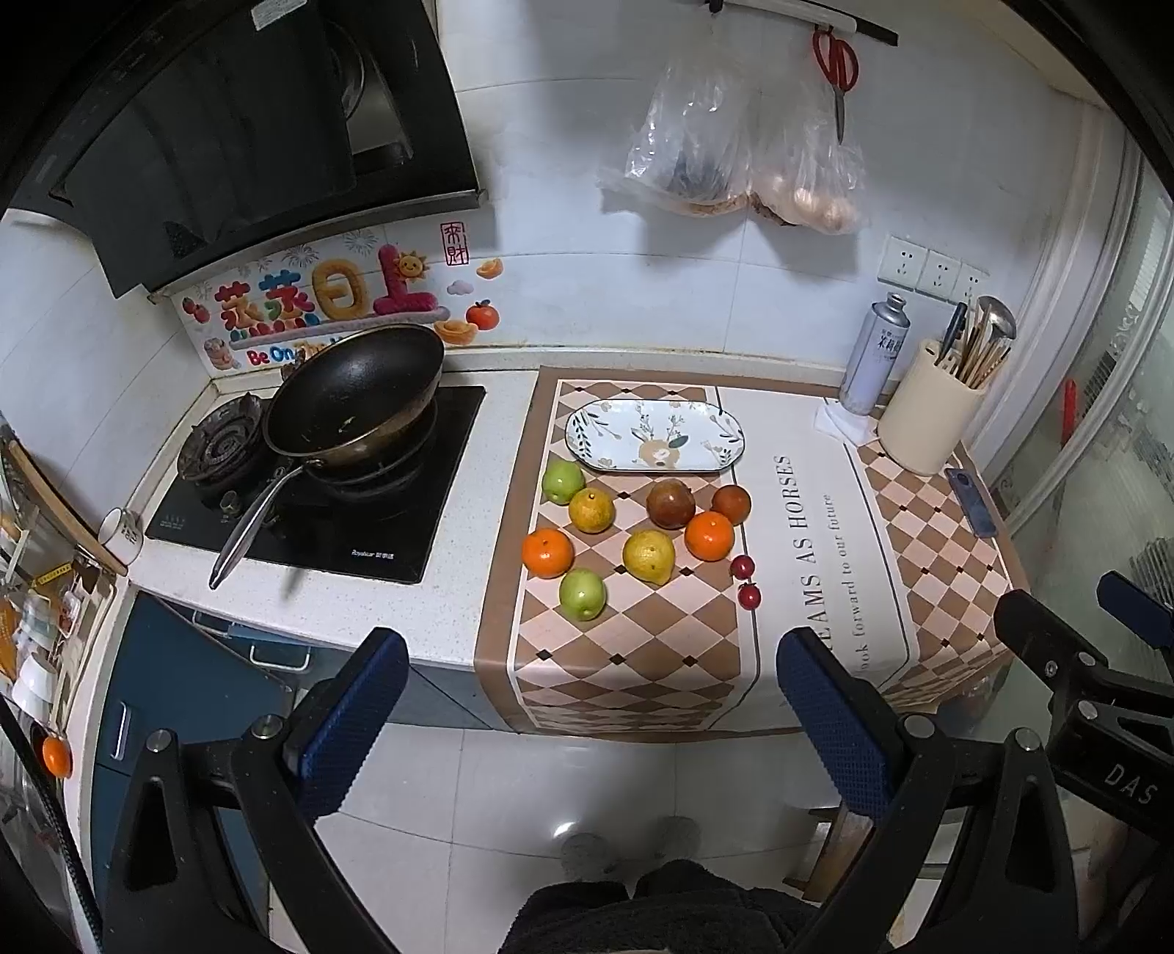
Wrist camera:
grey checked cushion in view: NO
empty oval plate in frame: YES
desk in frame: YES
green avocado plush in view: NO
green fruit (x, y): (582, 592)
